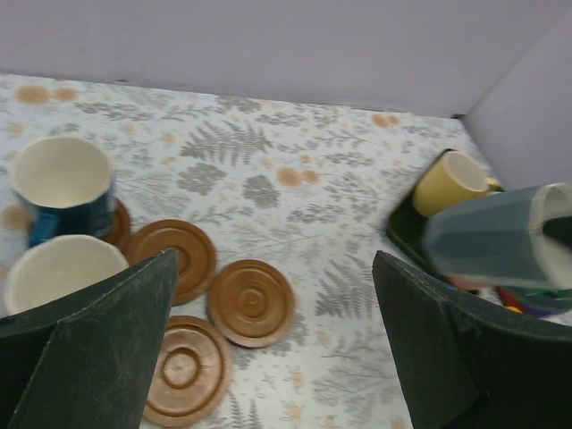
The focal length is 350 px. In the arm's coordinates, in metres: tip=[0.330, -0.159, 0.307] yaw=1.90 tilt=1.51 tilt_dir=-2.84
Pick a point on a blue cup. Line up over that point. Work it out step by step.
Blue cup: at (63, 178)
Where the gripper would land: (184, 383)
Error right in the picture ≈ -0.159 m
Error up in the picture ≈ 0.164 m
Picture right, in the arm's axes = (cos(yaw), sin(yaw)) = (cos(1.90), sin(1.90)) = (-0.323, 0.946)
Picture up, in the arm's axes = (-sin(yaw), cos(yaw)) = (-0.946, -0.323)
Move = error right × picture right + error up × picture up = -0.159 × (-0.323, 0.946) + 0.164 × (-0.946, -0.323) = (-0.104, -0.203) m
Goal = tip + move = (0.330, -0.159) + (-0.104, -0.203) = (0.226, -0.362) m
Distance to move = √((-0.104)² + (-0.203)²) = 0.228 m
Lined up before moving (within 0.02 m)? 0.228 ≥ 0.02, so no
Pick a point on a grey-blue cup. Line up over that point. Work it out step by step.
Grey-blue cup: at (487, 240)
Where the gripper would land: (184, 383)
Error right in the picture ≈ 0.197 m
Error up in the picture ≈ 0.078 m
Picture right, in the arm's axes = (cos(yaw), sin(yaw)) = (cos(1.90), sin(1.90)) = (-0.323, 0.946)
Picture up, in the arm's axes = (-sin(yaw), cos(yaw)) = (-0.946, -0.323)
Move = error right × picture right + error up × picture up = 0.197 × (-0.323, 0.946) + 0.078 × (-0.946, -0.323) = (-0.137, 0.161) m
Goal = tip + move = (0.330, -0.159) + (-0.137, 0.161) = (0.193, 0.002) m
Distance to move = √((-0.137)² + 0.161²) = 0.211 m
Lined up before moving (within 0.02 m)? 0.211 ≥ 0.02, so no
